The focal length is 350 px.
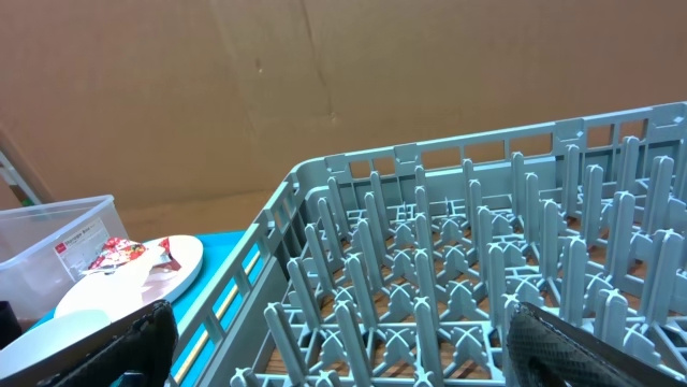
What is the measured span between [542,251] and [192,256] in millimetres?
420

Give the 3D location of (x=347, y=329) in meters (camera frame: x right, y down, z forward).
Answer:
(0.005, 0.094, 0.238)

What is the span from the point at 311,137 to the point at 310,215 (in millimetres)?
200

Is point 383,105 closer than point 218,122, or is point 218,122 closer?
point 383,105

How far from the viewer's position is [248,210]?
2.123ft

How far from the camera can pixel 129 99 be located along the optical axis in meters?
0.675

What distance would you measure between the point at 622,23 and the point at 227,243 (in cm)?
63.3

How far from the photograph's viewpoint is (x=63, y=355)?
64 mm

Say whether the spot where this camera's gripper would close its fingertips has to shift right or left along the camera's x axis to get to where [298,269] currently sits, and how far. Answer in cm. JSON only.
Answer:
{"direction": "left", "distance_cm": 3.4}

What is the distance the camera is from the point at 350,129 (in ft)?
2.010

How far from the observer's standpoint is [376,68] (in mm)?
556

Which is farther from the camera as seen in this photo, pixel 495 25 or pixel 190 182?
pixel 190 182

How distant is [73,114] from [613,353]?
0.919 m

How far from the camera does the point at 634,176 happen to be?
15.23 inches

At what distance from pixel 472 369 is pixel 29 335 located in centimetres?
43.2

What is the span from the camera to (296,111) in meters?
0.615

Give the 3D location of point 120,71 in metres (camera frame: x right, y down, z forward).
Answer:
(-0.413, -0.226, 0.649)

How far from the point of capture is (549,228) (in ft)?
0.944

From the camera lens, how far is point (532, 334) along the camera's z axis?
8.4 centimetres

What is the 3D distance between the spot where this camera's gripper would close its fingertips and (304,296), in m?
0.217

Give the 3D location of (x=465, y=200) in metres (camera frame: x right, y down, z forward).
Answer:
(0.152, 0.011, 0.424)

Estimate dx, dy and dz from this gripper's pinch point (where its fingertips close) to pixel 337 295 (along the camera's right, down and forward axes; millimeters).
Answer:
(-3, 71, 264)

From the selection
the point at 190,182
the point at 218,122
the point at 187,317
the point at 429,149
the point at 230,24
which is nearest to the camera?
the point at 187,317

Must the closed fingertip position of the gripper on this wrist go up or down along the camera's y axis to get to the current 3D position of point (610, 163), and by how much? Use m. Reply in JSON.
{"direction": "up", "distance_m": 0.067}

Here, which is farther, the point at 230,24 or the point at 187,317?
the point at 230,24

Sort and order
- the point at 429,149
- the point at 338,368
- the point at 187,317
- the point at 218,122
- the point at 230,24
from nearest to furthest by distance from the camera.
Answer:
the point at 187,317
the point at 338,368
the point at 429,149
the point at 230,24
the point at 218,122

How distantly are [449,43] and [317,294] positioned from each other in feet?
1.338
